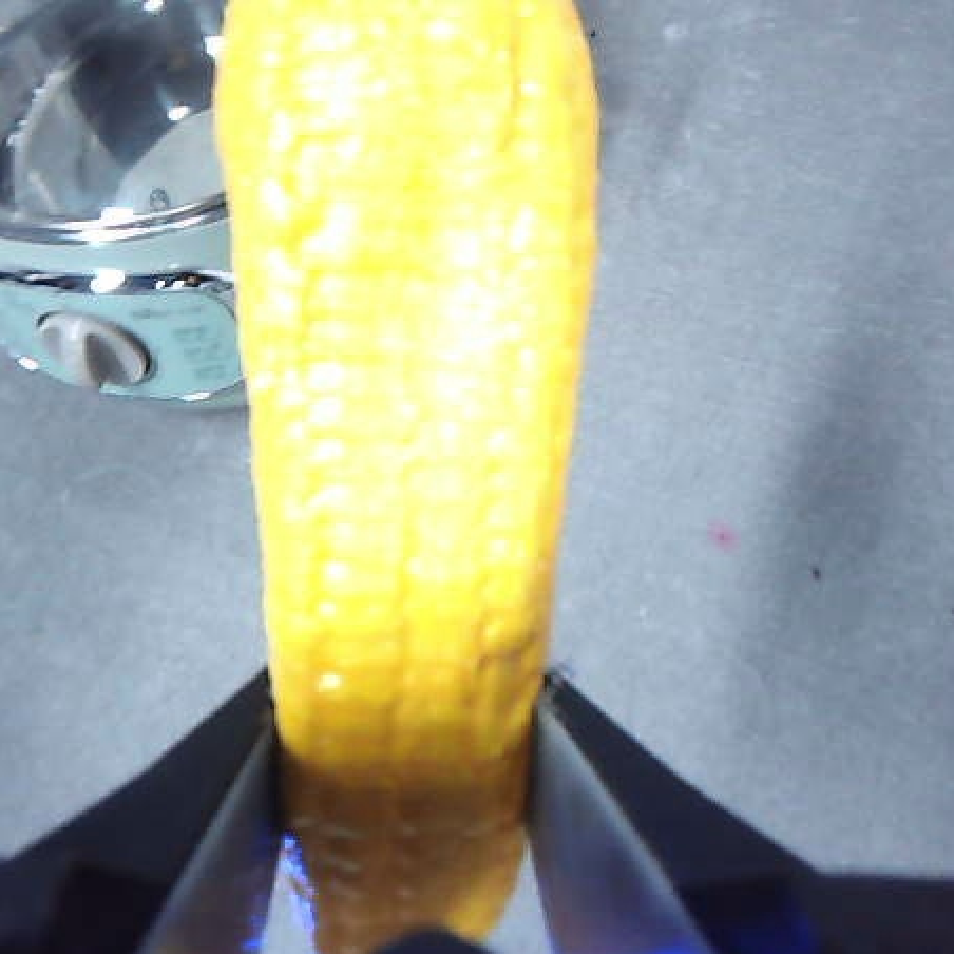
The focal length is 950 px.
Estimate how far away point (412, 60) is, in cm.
10.0
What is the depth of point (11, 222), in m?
0.313
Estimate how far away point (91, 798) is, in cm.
10.8
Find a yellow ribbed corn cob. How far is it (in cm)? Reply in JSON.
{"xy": [410, 138], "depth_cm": 10.2}
